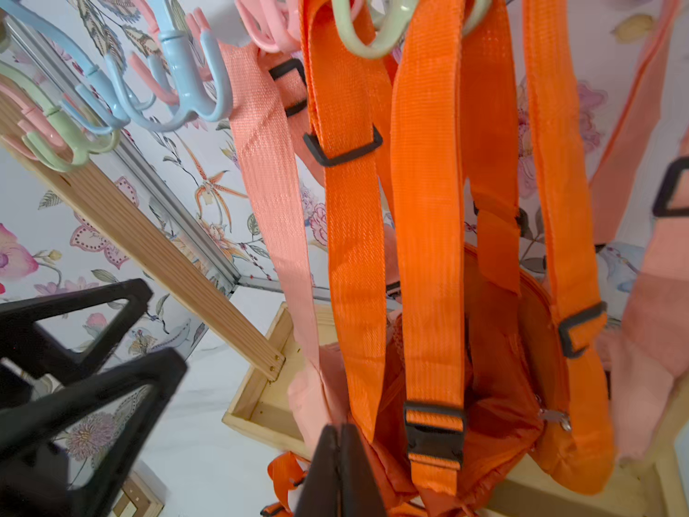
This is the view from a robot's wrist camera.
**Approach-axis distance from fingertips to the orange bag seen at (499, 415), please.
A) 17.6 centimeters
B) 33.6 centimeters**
A)

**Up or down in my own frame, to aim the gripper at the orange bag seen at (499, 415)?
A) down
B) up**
A)

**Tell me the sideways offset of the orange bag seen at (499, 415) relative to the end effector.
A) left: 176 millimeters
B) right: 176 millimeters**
B)

